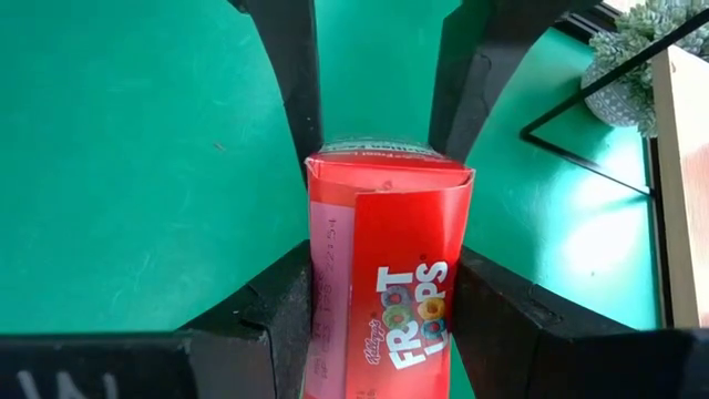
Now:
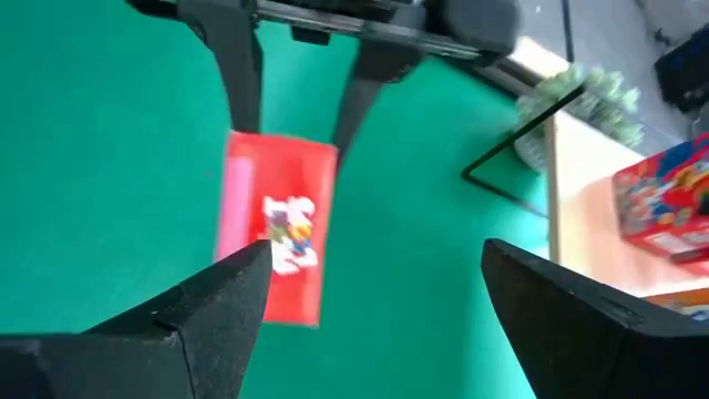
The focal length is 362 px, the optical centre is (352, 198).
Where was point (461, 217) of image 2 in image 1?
[521, 185]
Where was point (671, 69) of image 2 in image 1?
out of view
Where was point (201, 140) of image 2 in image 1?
[208, 102]
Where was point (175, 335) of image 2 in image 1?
on the gripper
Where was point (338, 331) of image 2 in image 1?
hidden
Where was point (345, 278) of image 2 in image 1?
hidden
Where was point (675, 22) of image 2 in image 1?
out of view
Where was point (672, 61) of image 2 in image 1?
out of view
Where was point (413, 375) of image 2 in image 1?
hidden
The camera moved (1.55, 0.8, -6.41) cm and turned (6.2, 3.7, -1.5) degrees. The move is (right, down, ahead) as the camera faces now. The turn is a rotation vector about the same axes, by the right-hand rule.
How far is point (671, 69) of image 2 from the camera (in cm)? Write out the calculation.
In image 1: out of view, so can't triangulate
Depth by eye ≈ 282.9 cm
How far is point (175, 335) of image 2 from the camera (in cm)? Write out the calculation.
In image 1: it moves with the camera, so can't triangulate
Depth by eye ≈ 5.7 cm
